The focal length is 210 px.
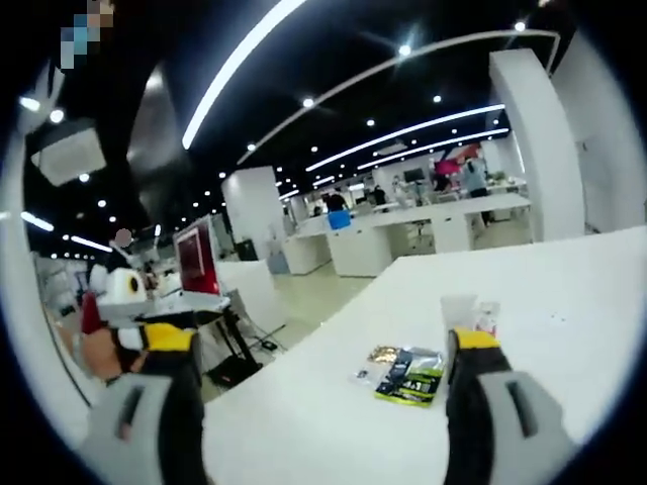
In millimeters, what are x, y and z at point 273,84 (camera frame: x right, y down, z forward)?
(-675, -2045, 2158)

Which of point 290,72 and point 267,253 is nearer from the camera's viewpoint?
point 290,72

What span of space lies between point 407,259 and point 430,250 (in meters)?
2.42

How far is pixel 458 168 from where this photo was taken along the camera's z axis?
12.092ft

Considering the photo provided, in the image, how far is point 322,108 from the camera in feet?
10.39

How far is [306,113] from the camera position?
3222mm

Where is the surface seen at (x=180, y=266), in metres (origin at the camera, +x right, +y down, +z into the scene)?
(-0.549, 0.098, 0.665)

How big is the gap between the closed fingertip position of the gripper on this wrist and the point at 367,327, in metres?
0.49

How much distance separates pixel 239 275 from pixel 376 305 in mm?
1479

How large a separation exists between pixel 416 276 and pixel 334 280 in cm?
240.1

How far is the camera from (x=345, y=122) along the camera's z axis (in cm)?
382.7

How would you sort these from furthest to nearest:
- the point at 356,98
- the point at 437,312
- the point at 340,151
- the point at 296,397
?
the point at 340,151 → the point at 356,98 → the point at 437,312 → the point at 296,397

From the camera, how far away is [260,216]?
14.845 feet

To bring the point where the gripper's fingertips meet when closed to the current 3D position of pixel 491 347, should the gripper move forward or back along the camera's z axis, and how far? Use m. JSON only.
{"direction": "back", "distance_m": 0.058}

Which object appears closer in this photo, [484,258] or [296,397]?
[296,397]

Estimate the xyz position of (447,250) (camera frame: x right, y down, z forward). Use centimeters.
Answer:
(132.2, 10.4, 201.9)

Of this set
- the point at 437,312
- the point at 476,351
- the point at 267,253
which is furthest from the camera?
the point at 267,253

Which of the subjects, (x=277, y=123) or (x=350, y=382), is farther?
(x=277, y=123)

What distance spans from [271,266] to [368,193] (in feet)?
9.96

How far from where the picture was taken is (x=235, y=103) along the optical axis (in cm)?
230.6

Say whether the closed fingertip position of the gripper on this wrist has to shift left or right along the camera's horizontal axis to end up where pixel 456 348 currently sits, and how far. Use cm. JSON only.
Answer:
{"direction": "right", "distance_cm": 5.3}

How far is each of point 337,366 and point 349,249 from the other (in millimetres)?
2523

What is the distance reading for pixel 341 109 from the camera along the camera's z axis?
329.8 centimetres

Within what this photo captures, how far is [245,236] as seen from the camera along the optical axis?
179.82 inches

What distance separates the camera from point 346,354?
471 millimetres

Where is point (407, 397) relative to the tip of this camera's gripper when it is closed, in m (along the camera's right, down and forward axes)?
(0.137, 0.227, 0.153)

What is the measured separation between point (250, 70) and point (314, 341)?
271.1cm
